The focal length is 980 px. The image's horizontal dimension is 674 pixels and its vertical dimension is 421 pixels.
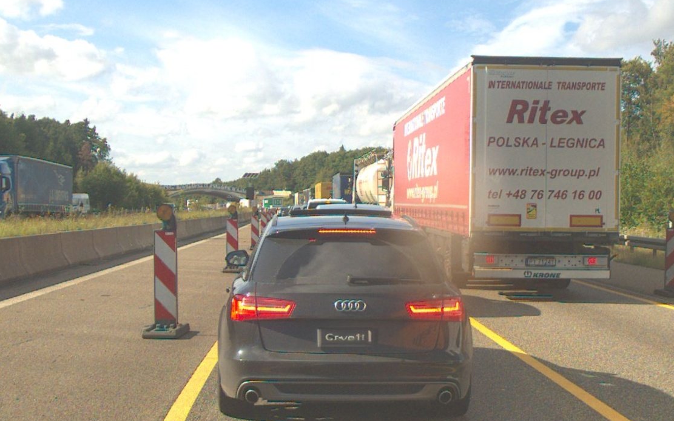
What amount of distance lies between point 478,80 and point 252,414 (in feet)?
34.4

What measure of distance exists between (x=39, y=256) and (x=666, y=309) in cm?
1337

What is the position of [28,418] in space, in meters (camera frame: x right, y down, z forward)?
(-2.24, 1.44, 7.11)

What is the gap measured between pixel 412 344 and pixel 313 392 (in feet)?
2.31

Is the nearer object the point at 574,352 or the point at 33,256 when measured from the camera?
the point at 574,352

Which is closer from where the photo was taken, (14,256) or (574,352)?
(574,352)

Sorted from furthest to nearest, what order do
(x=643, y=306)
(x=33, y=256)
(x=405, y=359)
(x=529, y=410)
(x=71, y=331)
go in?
(x=33, y=256), (x=643, y=306), (x=71, y=331), (x=529, y=410), (x=405, y=359)

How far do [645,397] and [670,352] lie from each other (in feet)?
9.14

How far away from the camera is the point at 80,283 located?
62.9 ft

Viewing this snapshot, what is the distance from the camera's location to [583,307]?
617 inches

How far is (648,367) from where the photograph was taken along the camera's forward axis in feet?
31.7

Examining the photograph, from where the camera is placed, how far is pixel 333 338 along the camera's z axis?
6.46 m

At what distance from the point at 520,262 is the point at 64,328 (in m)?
7.88

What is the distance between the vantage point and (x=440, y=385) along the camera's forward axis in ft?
20.9

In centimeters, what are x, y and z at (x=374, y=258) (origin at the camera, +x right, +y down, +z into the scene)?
(24, 30, 649)

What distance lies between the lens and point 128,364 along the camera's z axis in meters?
9.54

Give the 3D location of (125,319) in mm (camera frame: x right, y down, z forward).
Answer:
(-2844, 1403, 13174)

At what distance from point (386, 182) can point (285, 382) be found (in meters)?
26.0

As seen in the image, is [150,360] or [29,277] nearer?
[150,360]

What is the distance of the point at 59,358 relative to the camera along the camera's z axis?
9819 mm

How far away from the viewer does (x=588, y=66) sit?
16.3 m

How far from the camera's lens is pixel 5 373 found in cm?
904

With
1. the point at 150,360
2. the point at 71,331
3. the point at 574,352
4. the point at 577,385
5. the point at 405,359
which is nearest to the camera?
the point at 405,359
